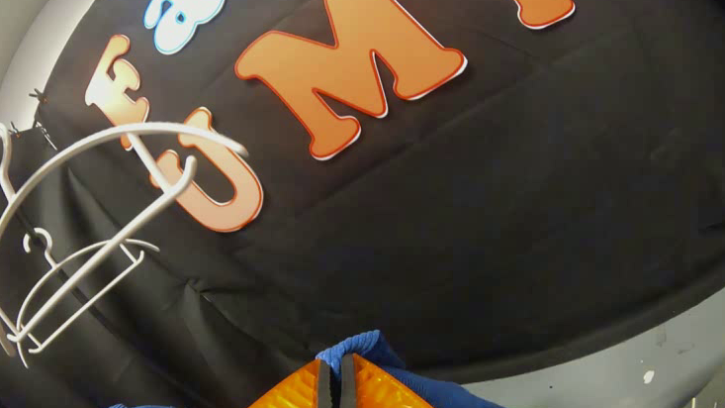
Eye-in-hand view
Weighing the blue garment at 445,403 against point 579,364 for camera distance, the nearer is the blue garment at 445,403.
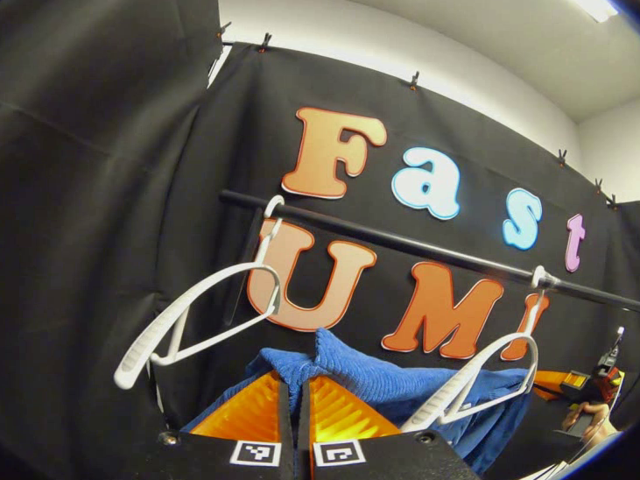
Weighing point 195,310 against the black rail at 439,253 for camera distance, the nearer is the black rail at 439,253.
